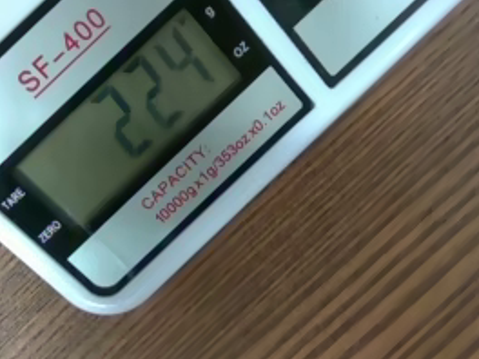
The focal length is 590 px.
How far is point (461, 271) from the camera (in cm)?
16.9
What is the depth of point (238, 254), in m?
0.159
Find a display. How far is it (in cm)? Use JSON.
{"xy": [140, 113], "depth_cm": 13.0}
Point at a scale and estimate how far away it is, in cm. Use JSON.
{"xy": [100, 57], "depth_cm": 12.5}
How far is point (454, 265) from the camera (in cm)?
16.9
